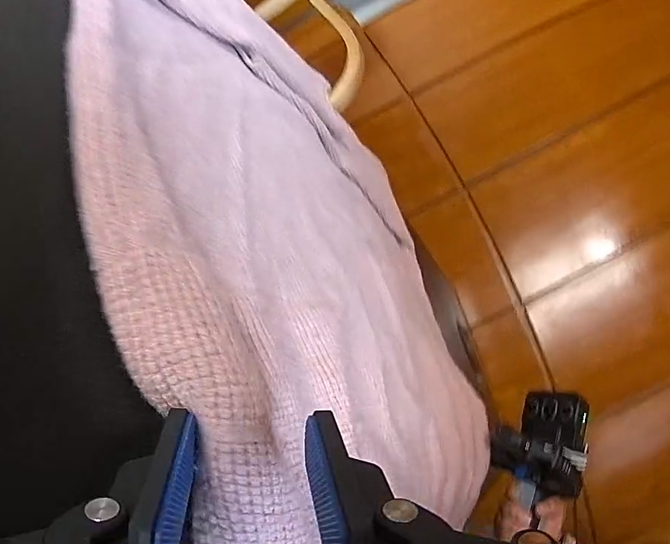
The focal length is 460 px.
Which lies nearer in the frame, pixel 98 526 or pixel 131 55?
pixel 98 526

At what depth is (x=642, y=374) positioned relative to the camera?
1.07 metres

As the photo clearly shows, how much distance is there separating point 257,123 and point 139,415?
0.758 ft

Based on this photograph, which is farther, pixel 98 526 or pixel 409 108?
pixel 409 108

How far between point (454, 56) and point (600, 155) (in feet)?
1.97

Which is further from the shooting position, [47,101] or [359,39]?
[359,39]

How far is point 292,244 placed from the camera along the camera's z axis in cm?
25.0

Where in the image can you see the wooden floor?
(655, 197)

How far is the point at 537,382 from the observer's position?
1.20m

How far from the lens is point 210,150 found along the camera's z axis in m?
0.22

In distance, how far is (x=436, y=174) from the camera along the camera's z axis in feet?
4.67

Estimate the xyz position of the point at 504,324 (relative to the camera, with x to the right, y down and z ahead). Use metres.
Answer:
(0.498, 0.143, 1.271)

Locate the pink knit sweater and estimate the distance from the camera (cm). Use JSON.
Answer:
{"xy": [230, 257], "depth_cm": 18.6}

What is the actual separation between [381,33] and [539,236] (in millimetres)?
956

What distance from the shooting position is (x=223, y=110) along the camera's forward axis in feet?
0.84

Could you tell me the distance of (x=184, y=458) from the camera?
0.09 metres

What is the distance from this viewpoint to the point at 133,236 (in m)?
0.13

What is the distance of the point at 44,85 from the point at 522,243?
132.8 cm

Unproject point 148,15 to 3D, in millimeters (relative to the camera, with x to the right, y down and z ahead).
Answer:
(-104, -158, 230)
